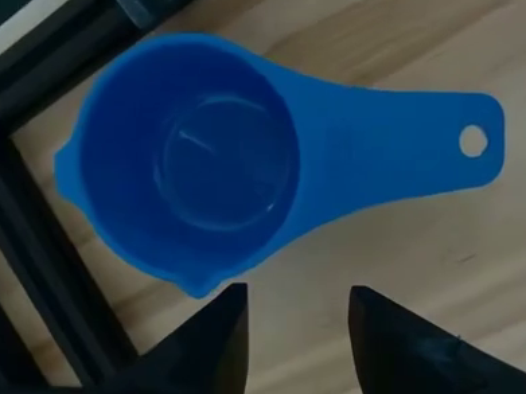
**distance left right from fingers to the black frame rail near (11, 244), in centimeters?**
12.4 centimeters left.

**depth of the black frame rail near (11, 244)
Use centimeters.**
19.1 centimeters.

